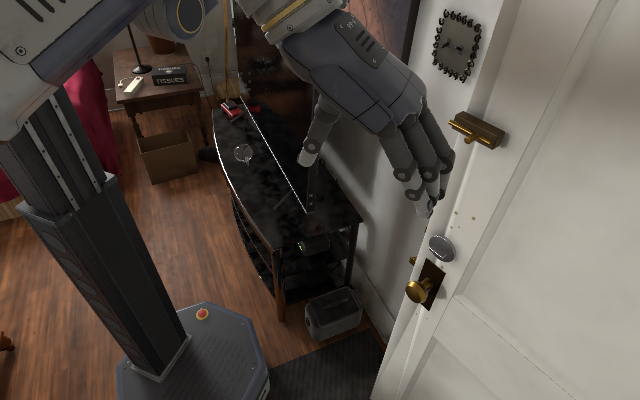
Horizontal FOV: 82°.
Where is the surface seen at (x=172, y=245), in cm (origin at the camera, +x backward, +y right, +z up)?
(-202.1, -80.5, -24.8)

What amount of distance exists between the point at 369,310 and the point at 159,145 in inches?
66.13

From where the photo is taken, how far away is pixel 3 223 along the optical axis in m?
2.102

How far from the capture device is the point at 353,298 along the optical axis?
1.615 metres

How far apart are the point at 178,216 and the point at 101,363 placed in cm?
86.4

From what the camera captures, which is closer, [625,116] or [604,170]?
[625,116]

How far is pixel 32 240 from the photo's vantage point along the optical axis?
2.018 meters

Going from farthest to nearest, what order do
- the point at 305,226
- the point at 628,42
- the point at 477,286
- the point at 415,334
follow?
1. the point at 305,226
2. the point at 415,334
3. the point at 477,286
4. the point at 628,42

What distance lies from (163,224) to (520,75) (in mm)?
2031

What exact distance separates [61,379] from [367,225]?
1.396 metres

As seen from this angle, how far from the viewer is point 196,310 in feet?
4.813

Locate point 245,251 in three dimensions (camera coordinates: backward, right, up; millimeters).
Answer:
(-2005, -404, -279)

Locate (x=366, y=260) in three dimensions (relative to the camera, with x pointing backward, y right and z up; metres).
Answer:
(-1.662, 0.209, -0.272)

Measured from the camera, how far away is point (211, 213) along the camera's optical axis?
86.82 inches

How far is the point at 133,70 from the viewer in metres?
2.411

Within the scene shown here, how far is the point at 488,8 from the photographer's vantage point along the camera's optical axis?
74.0cm

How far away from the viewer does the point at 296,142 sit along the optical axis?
1291mm

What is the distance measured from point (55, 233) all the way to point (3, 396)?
1.195 metres

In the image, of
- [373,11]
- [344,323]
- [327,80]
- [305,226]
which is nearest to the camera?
[327,80]

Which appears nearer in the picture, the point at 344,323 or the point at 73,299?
the point at 344,323

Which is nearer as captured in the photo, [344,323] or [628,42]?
[628,42]

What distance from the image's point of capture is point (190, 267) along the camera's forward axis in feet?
6.294

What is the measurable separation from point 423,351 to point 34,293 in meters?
1.832
